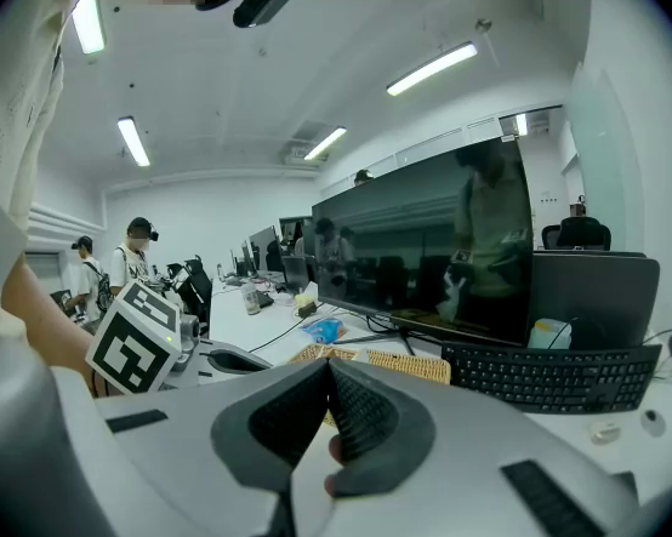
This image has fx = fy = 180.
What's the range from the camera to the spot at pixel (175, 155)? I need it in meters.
2.62 metres
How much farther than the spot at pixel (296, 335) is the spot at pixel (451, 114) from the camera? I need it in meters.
1.23 metres
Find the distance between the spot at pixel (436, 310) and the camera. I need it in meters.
0.35 metres
